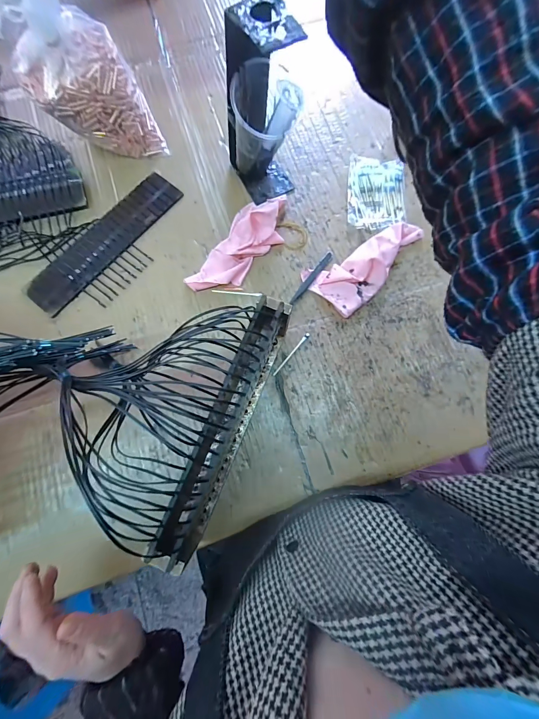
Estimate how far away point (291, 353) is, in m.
0.408
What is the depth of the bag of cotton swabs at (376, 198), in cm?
45.9
